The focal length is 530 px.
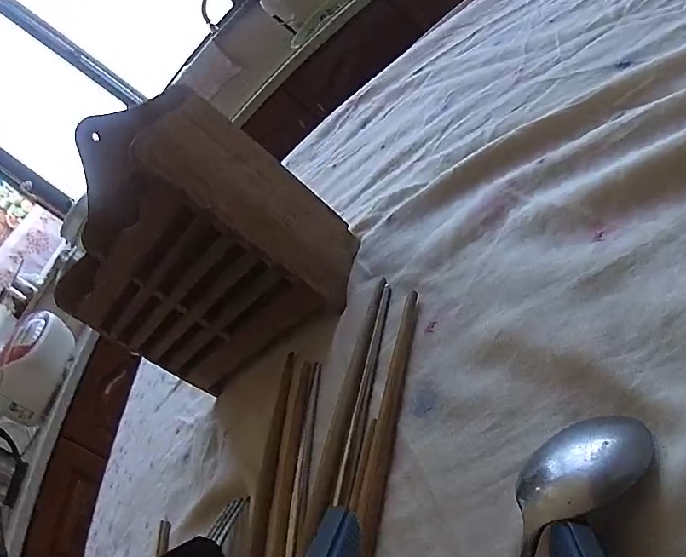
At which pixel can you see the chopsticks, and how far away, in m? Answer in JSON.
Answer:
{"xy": [354, 447], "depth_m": 0.191}

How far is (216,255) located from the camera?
26.0 cm

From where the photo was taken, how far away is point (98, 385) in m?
1.270

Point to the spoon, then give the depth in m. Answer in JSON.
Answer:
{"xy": [575, 466], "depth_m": 0.104}

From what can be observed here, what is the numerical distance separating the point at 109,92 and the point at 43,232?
0.703m

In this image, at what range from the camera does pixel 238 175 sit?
0.866 ft

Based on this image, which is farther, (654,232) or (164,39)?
(164,39)

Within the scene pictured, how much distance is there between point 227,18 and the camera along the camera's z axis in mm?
1708

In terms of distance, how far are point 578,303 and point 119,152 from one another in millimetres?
266

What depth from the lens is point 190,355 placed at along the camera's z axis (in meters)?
0.325

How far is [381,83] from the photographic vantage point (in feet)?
1.660

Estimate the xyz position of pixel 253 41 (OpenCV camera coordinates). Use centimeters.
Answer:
(-35.0, -85.6, 173.8)

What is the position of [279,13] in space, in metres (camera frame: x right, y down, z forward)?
(-0.241, -0.873, 1.563)

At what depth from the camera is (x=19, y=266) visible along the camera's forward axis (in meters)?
2.008

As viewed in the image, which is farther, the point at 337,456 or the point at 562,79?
the point at 562,79

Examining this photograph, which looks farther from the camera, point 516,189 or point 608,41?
point 608,41

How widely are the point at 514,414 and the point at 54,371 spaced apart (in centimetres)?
145.0

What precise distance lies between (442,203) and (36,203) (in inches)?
101.89

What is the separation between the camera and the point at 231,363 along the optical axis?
324mm
